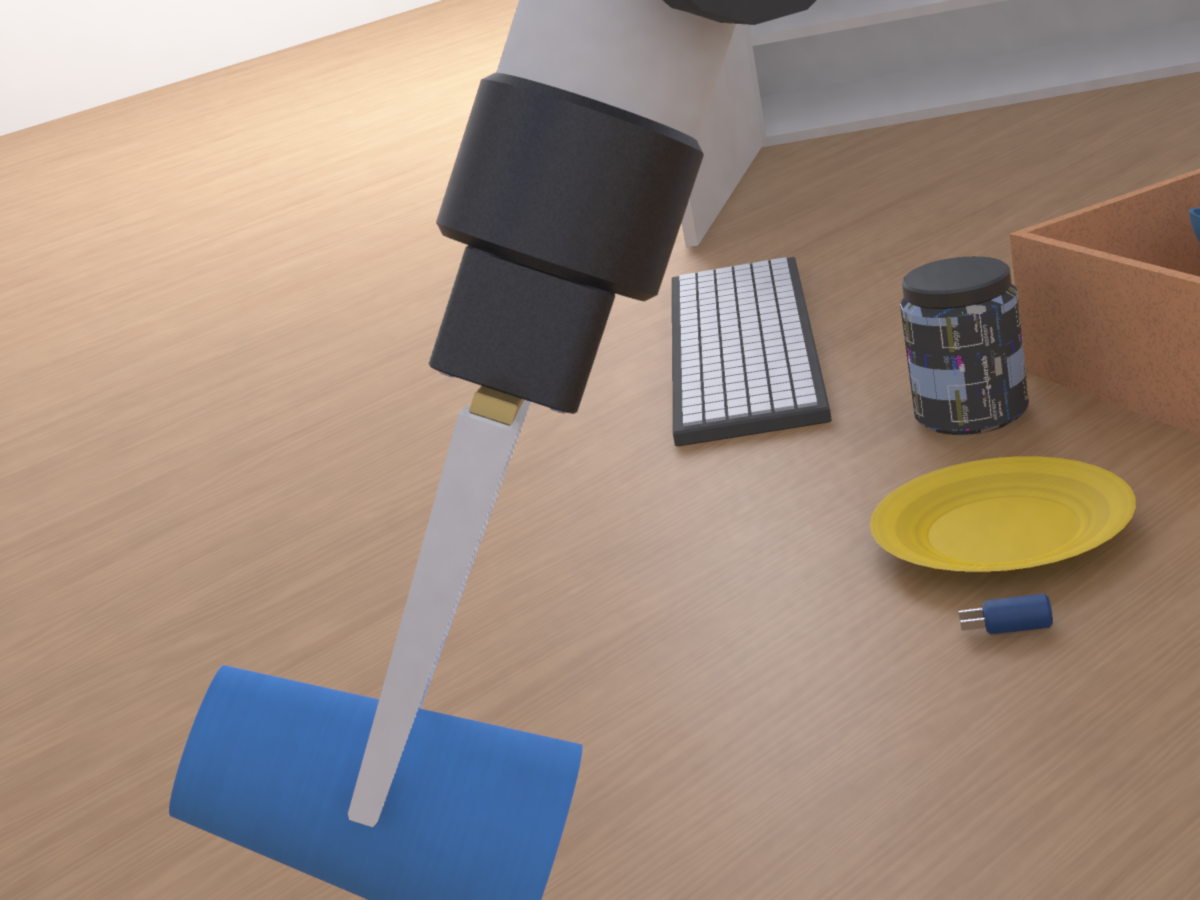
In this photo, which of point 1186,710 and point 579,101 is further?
point 1186,710

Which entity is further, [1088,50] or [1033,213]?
[1088,50]

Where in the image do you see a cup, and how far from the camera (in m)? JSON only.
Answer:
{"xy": [433, 816], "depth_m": 0.527}

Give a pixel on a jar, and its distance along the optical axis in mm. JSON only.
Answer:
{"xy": [964, 345], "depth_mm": 1380}

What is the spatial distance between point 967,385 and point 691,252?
66.9cm

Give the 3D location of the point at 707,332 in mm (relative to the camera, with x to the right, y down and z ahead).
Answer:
(100, -110, 1702)

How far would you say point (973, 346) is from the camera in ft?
4.528

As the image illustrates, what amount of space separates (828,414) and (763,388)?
0.254ft

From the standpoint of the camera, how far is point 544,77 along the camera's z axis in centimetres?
50.6

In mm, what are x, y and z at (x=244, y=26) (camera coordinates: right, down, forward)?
(-785, -936, 4026)

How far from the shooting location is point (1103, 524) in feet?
3.962

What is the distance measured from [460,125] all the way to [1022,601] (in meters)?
1.957

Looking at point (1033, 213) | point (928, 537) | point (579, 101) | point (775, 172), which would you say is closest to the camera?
point (579, 101)

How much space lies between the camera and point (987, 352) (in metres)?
1.383

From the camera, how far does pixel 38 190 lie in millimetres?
3075

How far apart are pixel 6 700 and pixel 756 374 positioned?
2.195ft

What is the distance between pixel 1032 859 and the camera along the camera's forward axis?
0.915 metres

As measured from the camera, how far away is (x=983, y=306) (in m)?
1.373

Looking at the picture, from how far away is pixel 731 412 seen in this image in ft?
4.935
